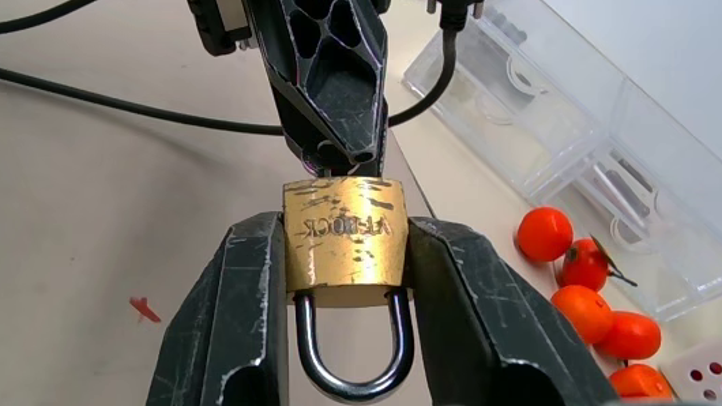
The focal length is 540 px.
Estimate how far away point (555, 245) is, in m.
0.39
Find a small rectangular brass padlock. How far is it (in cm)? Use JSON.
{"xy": [346, 222], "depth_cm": 10.0}
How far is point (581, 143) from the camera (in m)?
0.43
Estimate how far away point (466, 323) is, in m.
0.07
